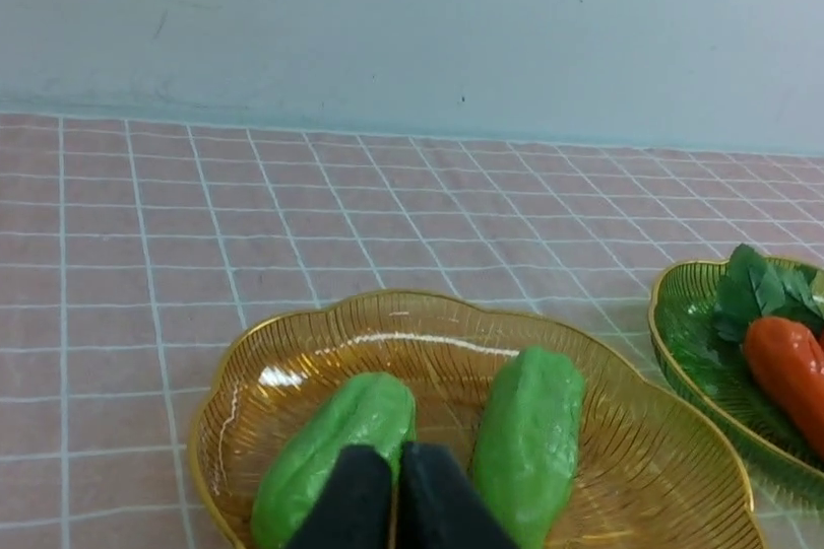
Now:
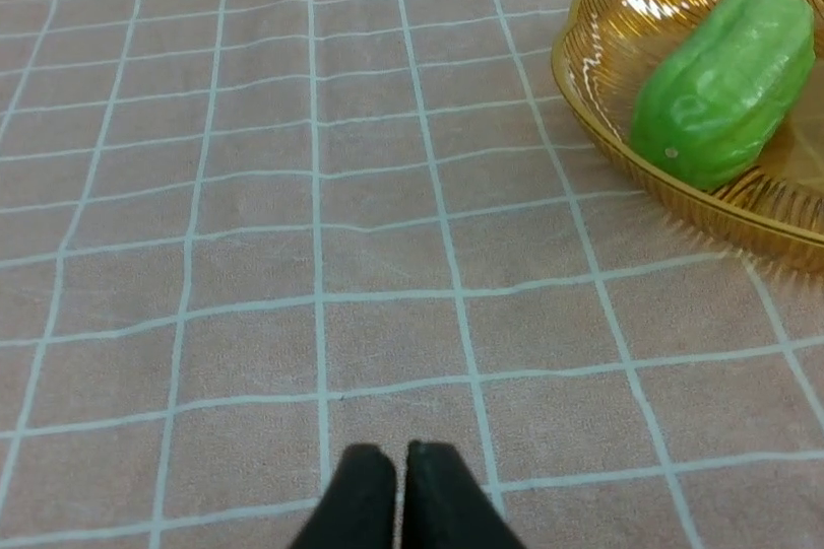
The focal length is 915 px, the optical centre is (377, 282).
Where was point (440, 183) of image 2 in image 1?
[70, 545]
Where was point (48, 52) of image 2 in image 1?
out of view
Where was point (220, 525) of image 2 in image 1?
out of view
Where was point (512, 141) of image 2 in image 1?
[150, 495]
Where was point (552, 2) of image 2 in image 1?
[209, 335]
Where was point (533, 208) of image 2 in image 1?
out of view
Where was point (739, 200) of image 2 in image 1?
out of view
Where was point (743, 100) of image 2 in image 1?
hidden
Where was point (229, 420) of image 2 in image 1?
out of view
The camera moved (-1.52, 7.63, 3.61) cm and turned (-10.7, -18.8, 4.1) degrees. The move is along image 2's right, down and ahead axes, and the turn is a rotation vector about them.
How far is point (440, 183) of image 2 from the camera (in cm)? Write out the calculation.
Same point in image 1: (70, 545)
Lens distortion: small
Corrected for the turn = (70, 545) rotated by (10.7, 18.8, -4.1) degrees = (398, 367)
Disparity in y = 367 - 183 = 184 px
Pixels from centre = 367 - 282 = 85 px
Depth = (focal length * move down - pixels from centre * move ahead) / disparity = (915 * 7.63 - 85 * 3.61) / 184 = (6981.45 - 306.85) / 184 = 6674.6 / 184 = 36.3 cm
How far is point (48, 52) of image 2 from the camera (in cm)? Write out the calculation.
Same point in image 1: out of view, so can't triangulate
Depth ~ 47.9 cm
